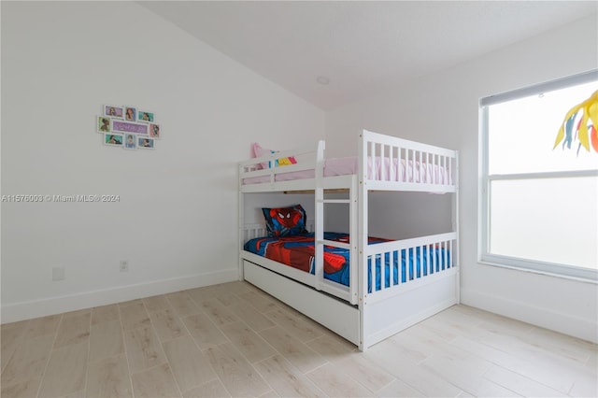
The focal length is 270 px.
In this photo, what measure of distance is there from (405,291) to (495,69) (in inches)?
77.1

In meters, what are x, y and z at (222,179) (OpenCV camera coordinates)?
(-0.86, -0.22, 3.08)

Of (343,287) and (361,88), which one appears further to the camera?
(361,88)

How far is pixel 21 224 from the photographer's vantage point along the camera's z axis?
2150 mm

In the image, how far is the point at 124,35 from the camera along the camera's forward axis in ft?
8.26

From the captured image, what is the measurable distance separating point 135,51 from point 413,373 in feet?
11.0

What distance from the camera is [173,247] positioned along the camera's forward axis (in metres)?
2.78

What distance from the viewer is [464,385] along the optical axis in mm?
1372

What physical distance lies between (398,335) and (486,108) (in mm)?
2035

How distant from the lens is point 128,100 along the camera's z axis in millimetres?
2541

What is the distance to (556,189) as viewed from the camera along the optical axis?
2.05 metres

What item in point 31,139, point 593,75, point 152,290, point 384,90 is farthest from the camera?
point 384,90

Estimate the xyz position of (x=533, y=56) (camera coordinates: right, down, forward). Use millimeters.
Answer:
(1772, -1079, 2066)

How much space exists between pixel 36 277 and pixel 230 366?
1.88 m

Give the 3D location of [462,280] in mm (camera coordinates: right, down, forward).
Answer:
(1476, 740, 2471)

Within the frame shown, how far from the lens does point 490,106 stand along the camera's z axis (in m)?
2.36

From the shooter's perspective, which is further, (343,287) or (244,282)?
(244,282)

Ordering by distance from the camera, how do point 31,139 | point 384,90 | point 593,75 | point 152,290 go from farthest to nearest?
point 384,90
point 152,290
point 31,139
point 593,75

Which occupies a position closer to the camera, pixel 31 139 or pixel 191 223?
pixel 31 139

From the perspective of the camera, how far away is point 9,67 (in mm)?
2094

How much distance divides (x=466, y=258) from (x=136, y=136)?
3241mm

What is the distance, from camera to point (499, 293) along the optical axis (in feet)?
7.33

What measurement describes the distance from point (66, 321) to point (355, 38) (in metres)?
3.30
